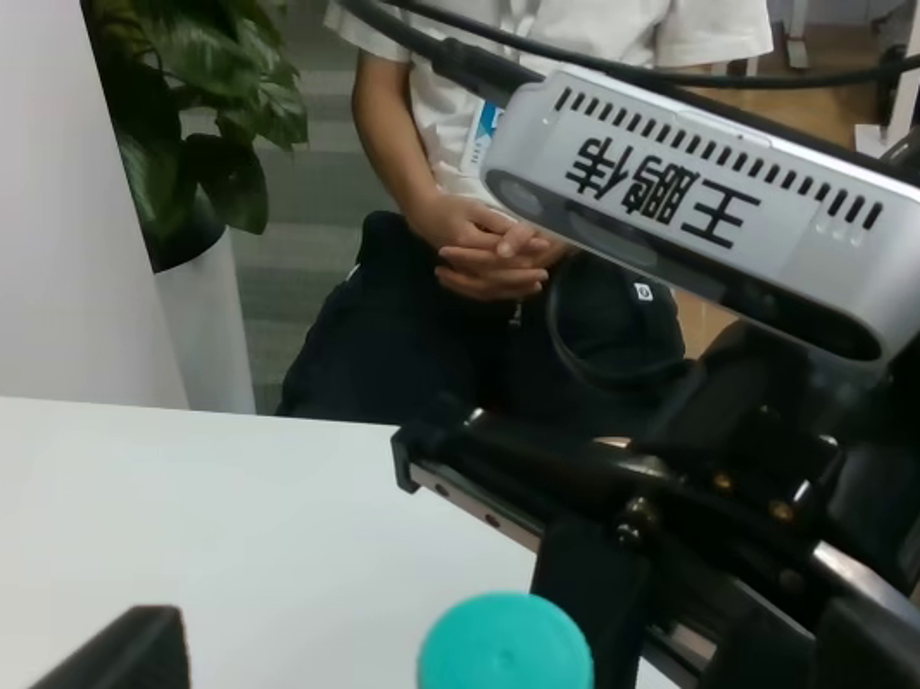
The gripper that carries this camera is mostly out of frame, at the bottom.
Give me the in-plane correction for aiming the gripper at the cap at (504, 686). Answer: right: 0.0 centimetres, down: 0.1 centimetres
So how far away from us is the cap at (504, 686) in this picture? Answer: 12.4 centimetres
